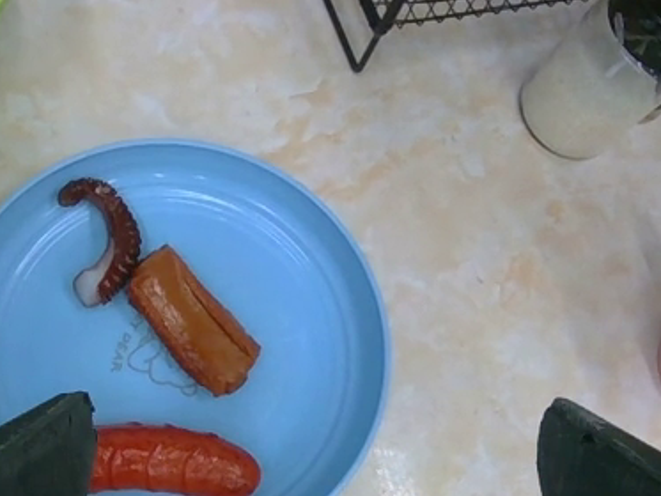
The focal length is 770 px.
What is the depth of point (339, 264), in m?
0.385
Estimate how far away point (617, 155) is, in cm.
48.1
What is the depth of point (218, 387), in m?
0.351
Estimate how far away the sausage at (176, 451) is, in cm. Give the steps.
Actual span ≈ 2.6 cm
Edge pixels: (174, 492), (178, 430)
Span in pixels = √((178 - 174)² + (492 - 430)²) = 62 px
Distance = focal length · actual span / span in pixels = 770 · 2.6 / 62 = 32.3 cm
